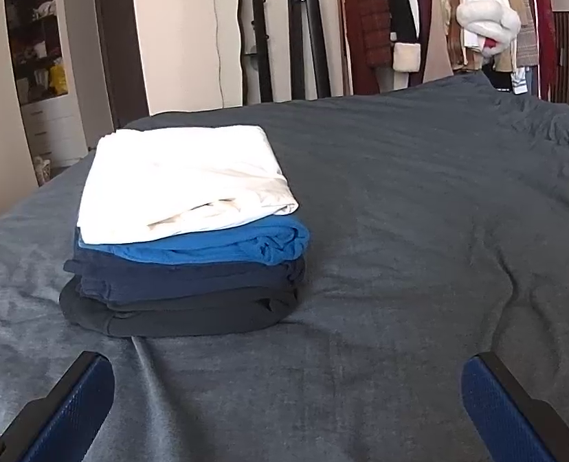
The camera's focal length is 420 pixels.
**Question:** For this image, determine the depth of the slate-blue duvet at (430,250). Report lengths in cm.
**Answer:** 54.4 cm.

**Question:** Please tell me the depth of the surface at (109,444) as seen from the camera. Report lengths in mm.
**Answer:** 287 mm.

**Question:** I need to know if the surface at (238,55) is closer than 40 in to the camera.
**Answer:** No.

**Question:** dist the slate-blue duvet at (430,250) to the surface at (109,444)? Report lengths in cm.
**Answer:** 44.6 cm.

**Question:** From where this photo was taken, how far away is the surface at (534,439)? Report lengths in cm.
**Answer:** 6.5 cm.

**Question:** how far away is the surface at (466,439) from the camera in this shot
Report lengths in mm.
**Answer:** 267 mm.

